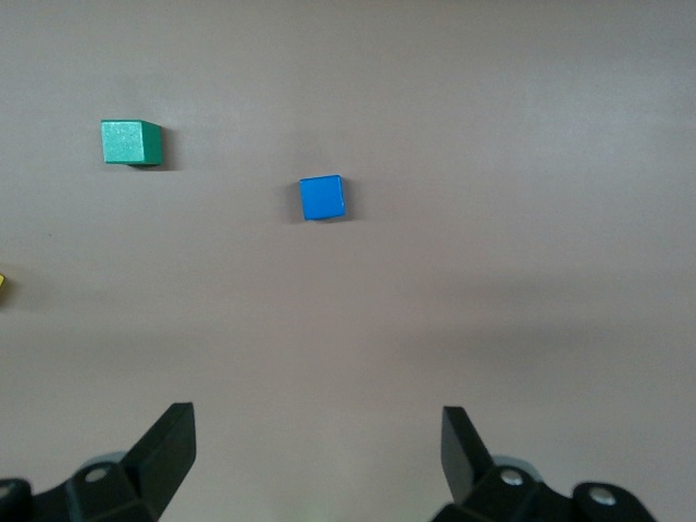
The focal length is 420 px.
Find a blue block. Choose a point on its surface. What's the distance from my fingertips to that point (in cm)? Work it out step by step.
Where the fingertips would meet: pixel (323, 415), depth ~ 16.4 cm
Blue block: pixel (322, 193), depth ~ 51.4 cm
Ahead = object depth - fingertip depth = 51.4 - 16.4 = 35.0 cm
Right of the fingertips ~ -2.4 cm
Down from the fingertips ~ -14.5 cm
Distance = sqrt(ahead**2 + right**2 + down**2) = sqrt(35.0**2 + (-2.4)**2 + (-14.5)**2) = 38.0 cm
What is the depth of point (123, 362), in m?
0.598
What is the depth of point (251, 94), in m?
0.535
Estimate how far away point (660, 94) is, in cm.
54.4
